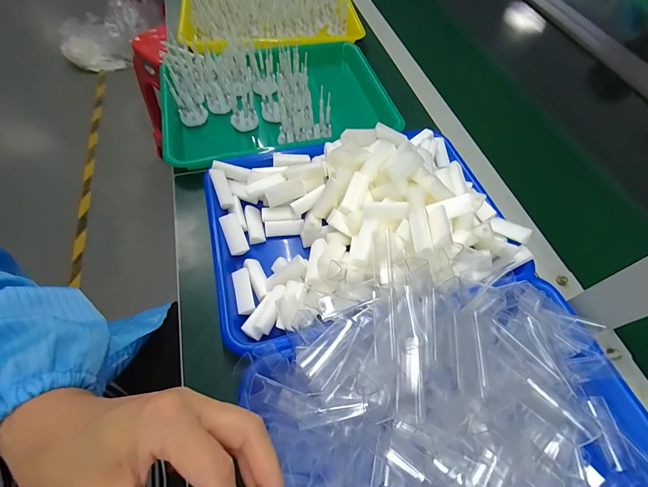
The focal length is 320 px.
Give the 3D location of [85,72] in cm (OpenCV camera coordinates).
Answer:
(-112.2, -80.3, 152.1)

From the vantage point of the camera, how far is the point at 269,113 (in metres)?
0.476

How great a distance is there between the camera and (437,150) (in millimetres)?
431

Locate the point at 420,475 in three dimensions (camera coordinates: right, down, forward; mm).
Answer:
(74, 177, 246)

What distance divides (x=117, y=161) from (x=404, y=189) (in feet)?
4.134

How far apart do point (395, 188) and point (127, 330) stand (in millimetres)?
405

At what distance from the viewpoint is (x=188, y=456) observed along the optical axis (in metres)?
0.163

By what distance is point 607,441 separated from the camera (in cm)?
27.5

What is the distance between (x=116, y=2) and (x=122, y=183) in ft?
3.006

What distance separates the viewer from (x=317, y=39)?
57.9cm

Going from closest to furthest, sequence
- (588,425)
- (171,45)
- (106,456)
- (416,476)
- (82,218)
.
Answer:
1. (106,456)
2. (416,476)
3. (588,425)
4. (171,45)
5. (82,218)

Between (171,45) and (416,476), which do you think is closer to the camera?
(416,476)

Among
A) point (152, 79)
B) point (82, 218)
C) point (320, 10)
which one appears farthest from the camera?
point (82, 218)

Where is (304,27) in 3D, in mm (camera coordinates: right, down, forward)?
(-36, -402, 603)

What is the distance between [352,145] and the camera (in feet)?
1.255

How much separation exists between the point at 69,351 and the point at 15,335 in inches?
1.36

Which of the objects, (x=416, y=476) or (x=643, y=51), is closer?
(x=416, y=476)

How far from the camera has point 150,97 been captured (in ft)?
3.565

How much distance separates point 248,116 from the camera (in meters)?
0.461

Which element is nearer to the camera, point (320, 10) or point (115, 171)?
point (320, 10)

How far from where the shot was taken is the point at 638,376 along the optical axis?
0.323 metres

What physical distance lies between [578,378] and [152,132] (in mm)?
1395

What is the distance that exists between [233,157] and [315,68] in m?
0.270
